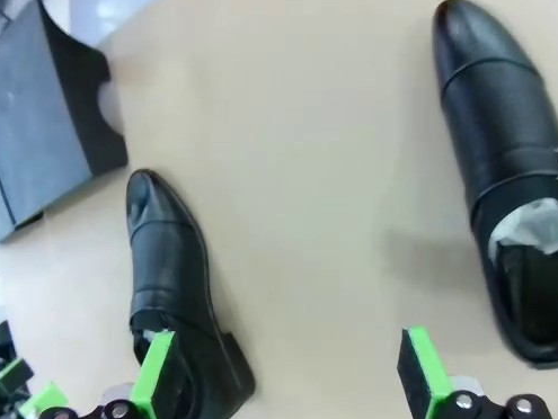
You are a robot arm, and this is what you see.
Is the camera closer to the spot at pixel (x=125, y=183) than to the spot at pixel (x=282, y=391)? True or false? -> false
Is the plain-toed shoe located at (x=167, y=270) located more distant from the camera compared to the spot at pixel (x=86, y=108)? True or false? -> false
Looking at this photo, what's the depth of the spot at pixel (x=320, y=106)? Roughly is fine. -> approximately 14 inches
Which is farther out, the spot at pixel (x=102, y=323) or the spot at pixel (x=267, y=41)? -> the spot at pixel (x=102, y=323)
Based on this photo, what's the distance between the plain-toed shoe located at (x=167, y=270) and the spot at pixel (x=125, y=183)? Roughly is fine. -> approximately 6 inches
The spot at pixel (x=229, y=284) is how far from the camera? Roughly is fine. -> approximately 16 inches
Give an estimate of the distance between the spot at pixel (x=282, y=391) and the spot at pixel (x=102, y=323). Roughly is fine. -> approximately 11 inches
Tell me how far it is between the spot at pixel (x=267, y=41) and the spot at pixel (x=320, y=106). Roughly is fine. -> approximately 4 inches
